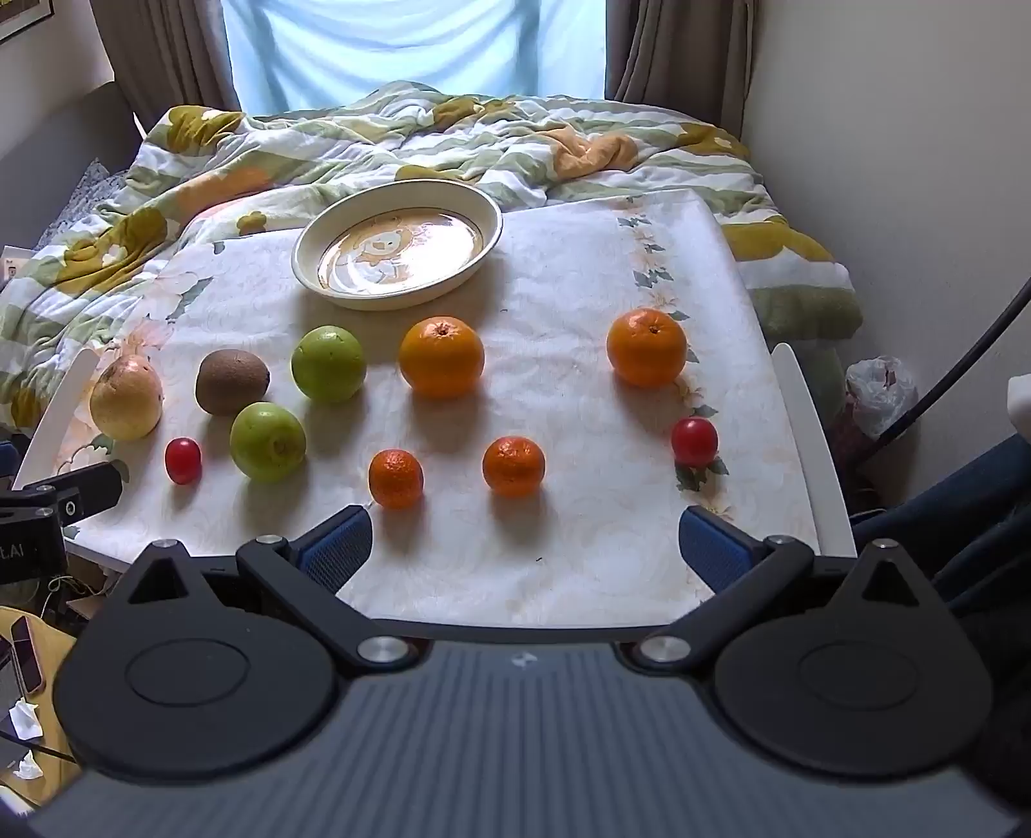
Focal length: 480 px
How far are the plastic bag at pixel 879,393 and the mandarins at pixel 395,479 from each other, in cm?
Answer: 76.9 cm.
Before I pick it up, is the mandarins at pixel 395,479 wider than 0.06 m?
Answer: No.
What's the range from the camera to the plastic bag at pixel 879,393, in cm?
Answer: 63.9 cm.
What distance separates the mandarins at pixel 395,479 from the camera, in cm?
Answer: 26.3 cm.
